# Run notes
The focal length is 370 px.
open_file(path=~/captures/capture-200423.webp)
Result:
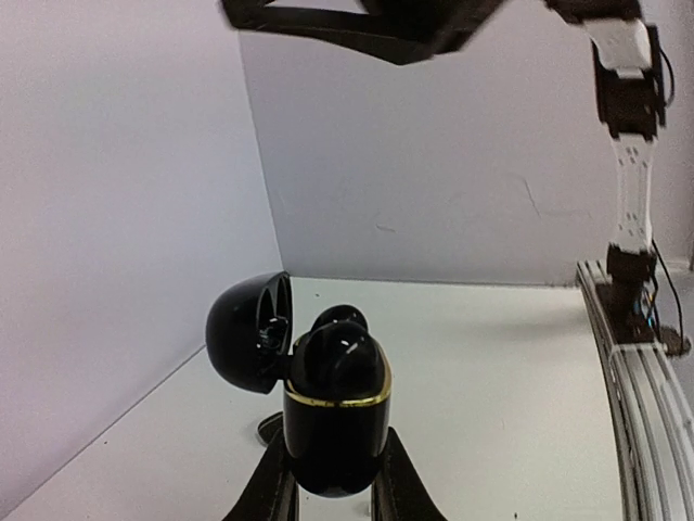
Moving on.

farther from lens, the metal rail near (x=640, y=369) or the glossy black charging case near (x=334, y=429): metal rail
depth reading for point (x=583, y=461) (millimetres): 307
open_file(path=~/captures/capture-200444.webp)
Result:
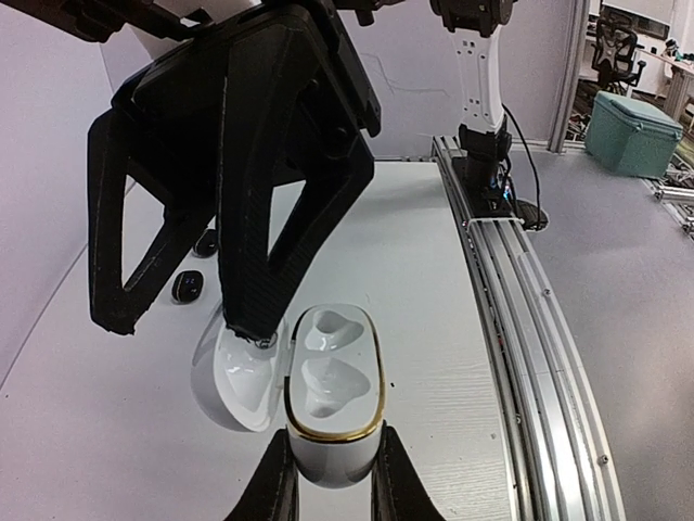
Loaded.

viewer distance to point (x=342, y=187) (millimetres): 121
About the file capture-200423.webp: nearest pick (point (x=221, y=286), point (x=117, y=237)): point (x=117, y=237)
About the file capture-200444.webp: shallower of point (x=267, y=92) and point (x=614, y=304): point (x=267, y=92)
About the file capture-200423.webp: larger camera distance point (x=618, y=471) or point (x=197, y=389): point (x=197, y=389)
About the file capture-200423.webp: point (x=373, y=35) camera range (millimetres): 124
